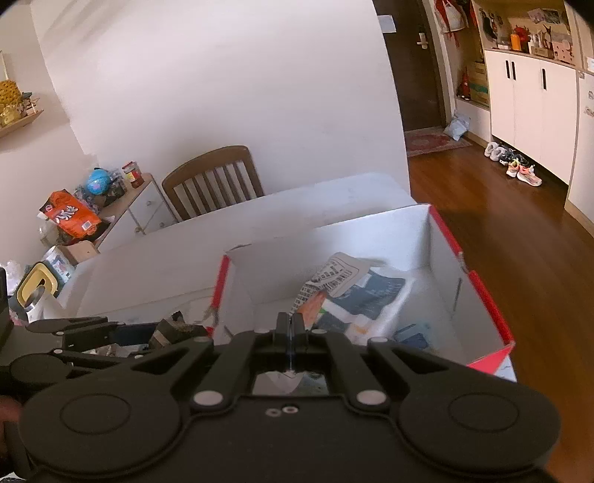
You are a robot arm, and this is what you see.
A string stretched from the wooden chair near (215, 182) to the orange bag near (71, 217) would measure 661 mm.
From the viewpoint of this photo, the spot at pixel (224, 87) is 953 mm away.
From where the picture was taken, the orange bag near (71, 217) is about 717 mm away.
Relative to the spot at pixel (417, 262), the wooden chair near (215, 182) is further back by 854 mm.
